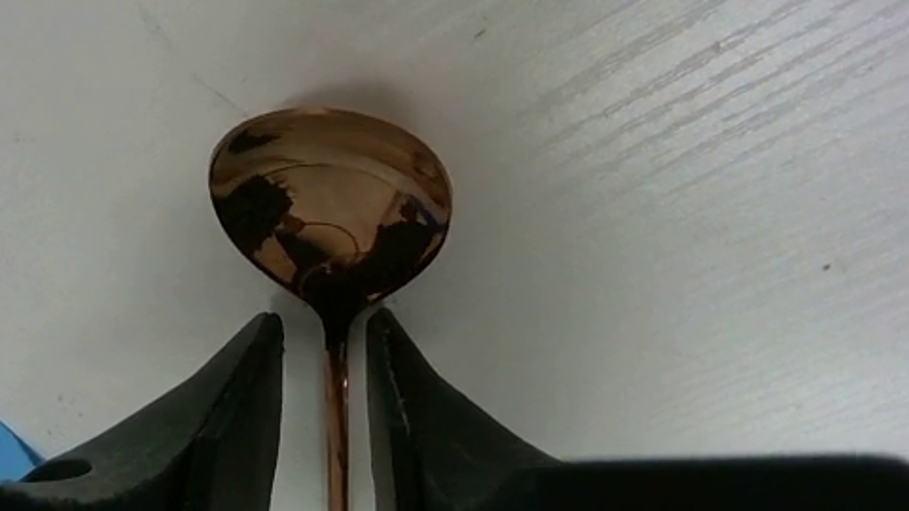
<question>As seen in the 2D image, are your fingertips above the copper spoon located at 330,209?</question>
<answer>no</answer>
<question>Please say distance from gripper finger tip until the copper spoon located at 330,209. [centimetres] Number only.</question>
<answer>3.7</answer>
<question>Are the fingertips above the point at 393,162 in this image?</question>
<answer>no</answer>
